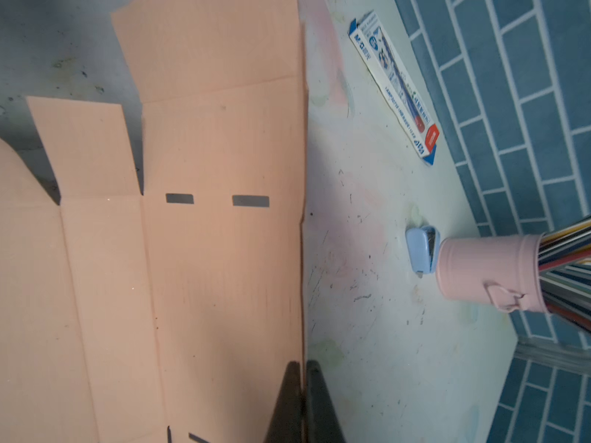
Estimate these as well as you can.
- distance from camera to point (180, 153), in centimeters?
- approx. 13.4 centimeters
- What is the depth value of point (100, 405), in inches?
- approx. 5.8 inches
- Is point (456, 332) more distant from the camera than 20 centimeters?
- yes
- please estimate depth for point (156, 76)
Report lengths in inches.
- approx. 5.2 inches
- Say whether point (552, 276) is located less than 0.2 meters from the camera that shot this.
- no
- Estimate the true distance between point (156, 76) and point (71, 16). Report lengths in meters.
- approx. 0.103 meters
